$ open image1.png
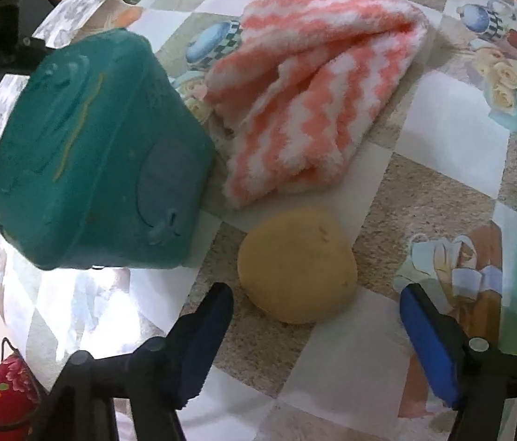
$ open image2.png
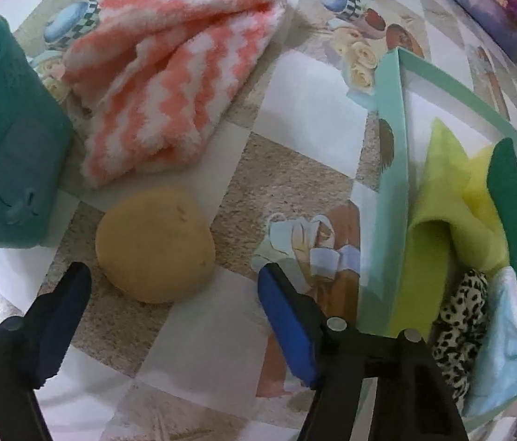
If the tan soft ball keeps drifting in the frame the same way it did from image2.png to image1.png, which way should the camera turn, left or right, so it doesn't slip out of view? right
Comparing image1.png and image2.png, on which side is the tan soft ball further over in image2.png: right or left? left
